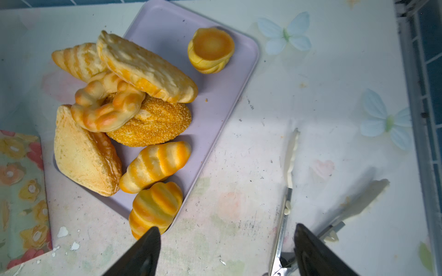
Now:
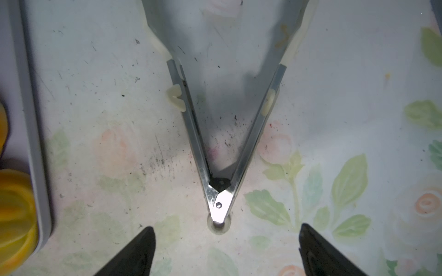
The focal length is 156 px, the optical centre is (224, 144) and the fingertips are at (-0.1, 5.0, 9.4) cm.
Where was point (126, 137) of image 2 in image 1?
[240, 201]
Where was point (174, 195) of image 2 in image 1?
[249, 249]
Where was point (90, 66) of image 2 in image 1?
[242, 158]
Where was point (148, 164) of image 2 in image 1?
[244, 223]
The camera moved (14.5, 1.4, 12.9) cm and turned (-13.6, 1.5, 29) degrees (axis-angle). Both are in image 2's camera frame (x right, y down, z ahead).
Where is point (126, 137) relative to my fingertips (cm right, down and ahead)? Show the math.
Same point in image 1: (240, 201)
Lens distortion: small
Corrected for the turn = (240, 201) rotated by (13.6, -1.5, -29) degrees = (251, 150)
Disparity in x = 251 - 126 = 125 px
Pixels from centre = 251 - 224 = 27 px
Depth = (focal length · move right - pixels from centre · move ahead) / disparity = (156 · 14.5 - 27 · 12.9) / 125 = (2262 - 348.3) / 125 = 1913.7 / 125 = 15.3 cm
Right of the camera = (x - centre x) · depth / focal length = (126 - 224) · 15.3 / 156 = -9.6 cm
Down from the camera = (y - centre y) · depth / focal length = (137 - 144) · 15.3 / 156 = -0.7 cm
From the fingertips = (right, down, depth) - fingertips = (-9.6, -0.7, 15.3) - (-0.1, 5.0, 9.4) = (-9.5, -5.7, 5.9) cm
Would the fingertips close on that exact spot? no
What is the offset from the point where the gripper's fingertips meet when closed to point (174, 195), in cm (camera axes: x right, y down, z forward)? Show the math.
Same point in image 1: (249, 249)
Lens distortion: small
Corrected for the turn = (249, 249) rotated by (13.6, -1.5, -29) degrees = (277, 182)
Disparity in x = 277 - 174 = 103 px
Pixels from centre = 277 - 224 = 53 px
Depth = (focal length · move right - pixels from centre · move ahead) / disparity = (156 · 14.5 - 53 · 12.9) / 103 = (2262 - 683.7) / 103 = 1578.3 / 103 = 15.3 cm
Right of the camera ≈ -5.0 cm
Down from the camera ≈ 4.7 cm
From the fingertips = (right, down, depth) - fingertips = (-5.0, 4.7, 15.3) - (-0.1, 5.0, 9.4) = (-4.9, -0.3, 5.9) cm
Would the fingertips close on that exact spot? no
